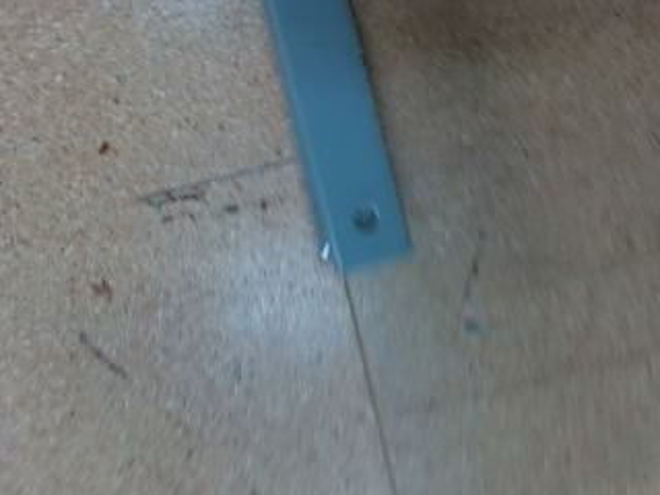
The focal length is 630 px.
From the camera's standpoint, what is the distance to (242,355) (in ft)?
0.81

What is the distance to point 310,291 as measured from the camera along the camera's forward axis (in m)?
0.25

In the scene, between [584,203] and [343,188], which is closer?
[343,188]

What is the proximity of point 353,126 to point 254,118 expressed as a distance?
0.07 metres

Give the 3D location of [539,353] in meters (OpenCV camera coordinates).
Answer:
(0.079, 0.043, 0.252)

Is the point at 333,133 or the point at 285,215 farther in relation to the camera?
the point at 285,215

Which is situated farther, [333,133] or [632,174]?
[632,174]

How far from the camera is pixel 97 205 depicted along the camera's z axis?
0.788 ft

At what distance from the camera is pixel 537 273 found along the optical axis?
9.79 inches

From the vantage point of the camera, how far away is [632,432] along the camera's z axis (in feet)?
0.84

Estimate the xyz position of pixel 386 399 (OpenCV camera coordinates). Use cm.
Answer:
(1.9, 6.1, 25.2)

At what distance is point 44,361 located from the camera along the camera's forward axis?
246mm

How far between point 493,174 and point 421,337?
0.07 metres

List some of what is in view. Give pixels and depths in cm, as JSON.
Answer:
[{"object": "grey-blue metal strip", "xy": [335, 124], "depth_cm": 18.7}]

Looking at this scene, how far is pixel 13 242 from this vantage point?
240mm

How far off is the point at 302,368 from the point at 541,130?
0.429 ft

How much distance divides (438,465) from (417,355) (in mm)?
46

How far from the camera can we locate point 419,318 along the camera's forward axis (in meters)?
0.25
